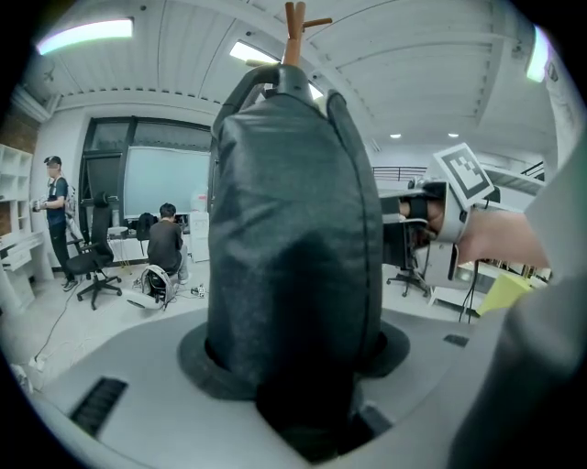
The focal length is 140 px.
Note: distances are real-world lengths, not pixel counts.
Please give distance of point x=200, y=227 from point x=204, y=212.
0.7 ft
Distance between point x=181, y=136 and point x=184, y=133 please
0.3 ft
Say the depth of point x=181, y=136.
5.3 ft
How far does the camera sit from point x=392, y=277?
6.0 ft
How far away from the viewer does point x=200, y=227 sit?
5.9 ft
Depth of point x=184, y=133 from the viewer?
5.4 ft
